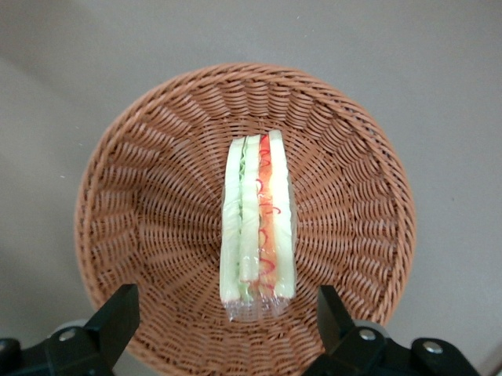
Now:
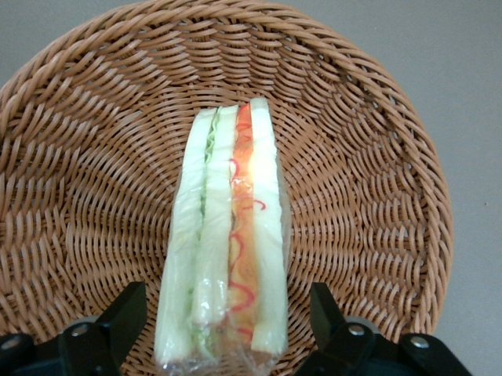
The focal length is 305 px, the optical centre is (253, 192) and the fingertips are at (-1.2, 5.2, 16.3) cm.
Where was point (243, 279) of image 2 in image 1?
[267, 256]
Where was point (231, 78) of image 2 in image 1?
[254, 113]
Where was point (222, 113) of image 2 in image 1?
[249, 143]
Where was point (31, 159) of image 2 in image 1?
[119, 179]
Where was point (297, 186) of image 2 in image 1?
[304, 191]
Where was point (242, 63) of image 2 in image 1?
[262, 104]
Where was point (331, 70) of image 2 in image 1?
[326, 110]
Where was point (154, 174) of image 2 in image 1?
[201, 185]
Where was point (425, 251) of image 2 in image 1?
[396, 237]
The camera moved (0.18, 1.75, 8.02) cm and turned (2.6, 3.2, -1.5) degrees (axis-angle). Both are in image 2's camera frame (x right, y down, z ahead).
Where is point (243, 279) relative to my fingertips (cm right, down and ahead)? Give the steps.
Match in image 1: (267, 256)
Lens distortion: small
Without the rotation = (267, 256) rotated by (-2.6, -3.2, 1.5) degrees = (248, 271)
Disparity in y = 271 - 279 = -8 px, too small to triangulate
Estimated depth: about 11.6 cm
Right of the camera = (x - centre x) * depth / focal length = (243 - 253) * 11.6 / 305 = -0.4 cm
Down from the camera = (y - centre y) * depth / focal length = (279 - 192) * 11.6 / 305 = 3.3 cm
Offset = (right, down, depth) - fingertips = (-0.4, 3.3, 11.6) - (-1.2, 5.2, 16.3) = (0.8, -1.9, -4.7) cm
Would closing now pinch that exact spot? no
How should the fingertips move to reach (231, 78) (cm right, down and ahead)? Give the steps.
Match in image 1: (254, 113)
Lens distortion: small
Without the rotation = (254, 113) rotated by (-2.6, -3.2, 1.5) degrees = (239, 127)
Disparity in y = 127 - 78 = 49 px
Pixels from centre = 127 - 192 = -65 px
Depth = (focal length * move down - pixels from centre * move ahead) / disparity = (305 * 1.75 - (-65) * 8.02) / 49 = (533.75 - (-521.3)) / 49 = 1055.05 / 49 = 21.5 cm
Right of the camera = (x - centre x) * depth / focal length = (231 - 253) * 21.5 / 305 = -1.6 cm
Down from the camera = (y - centre y) * depth / focal length = (78 - 192) * 21.5 / 305 = -8.0 cm
Offset = (right, down, depth) - fingertips = (-1.6, -8.0, 21.5) - (-1.2, 5.2, 16.3) = (-0.4, -13.2, 5.2) cm
Would closing now pinch that exact spot? no
